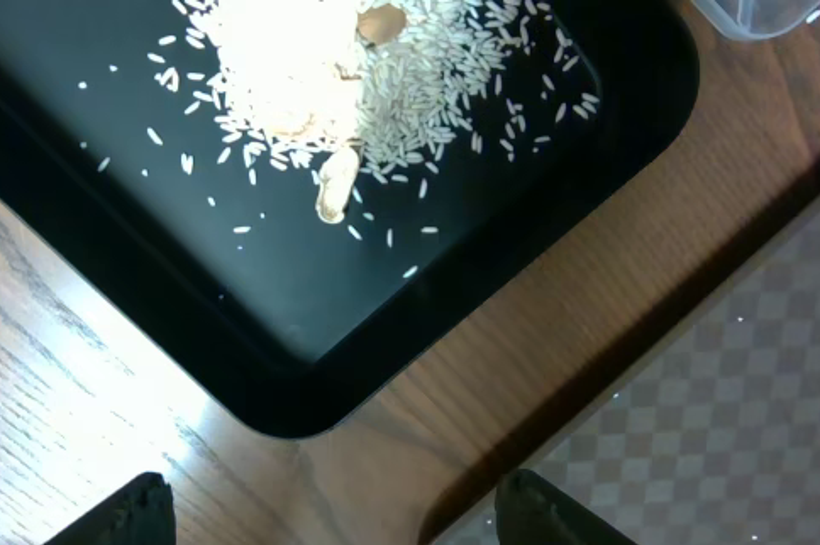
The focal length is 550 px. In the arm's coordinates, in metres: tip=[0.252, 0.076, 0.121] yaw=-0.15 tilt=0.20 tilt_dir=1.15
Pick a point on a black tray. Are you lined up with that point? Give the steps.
Black tray: pixel (290, 319)
Spot straight below the gripper: (311, 305)
Error right in the image ≈ -0.008 m
Error up in the image ≈ -0.005 m
Image right, in the arm's axes = (cos(yaw), sin(yaw)) = (cos(-0.15), sin(-0.15)) = (0.989, -0.149)
Image up, in the arm's axes = (-sin(yaw), cos(yaw)) = (0.149, 0.989)
Move = error right × image right + error up × image up = -0.008 × (0.989, -0.149) + (-0.005) × (0.149, 0.989) = (-0.009, -0.004) m
Target = tip + move = (0.252, 0.076) + (-0.009, -0.004) = (0.243, 0.072) m
Length of the move = √((-0.009)² + (-0.004)²) = 0.010 m
Lined up (within 0.02 m)? 0.010 < 0.02, so yes
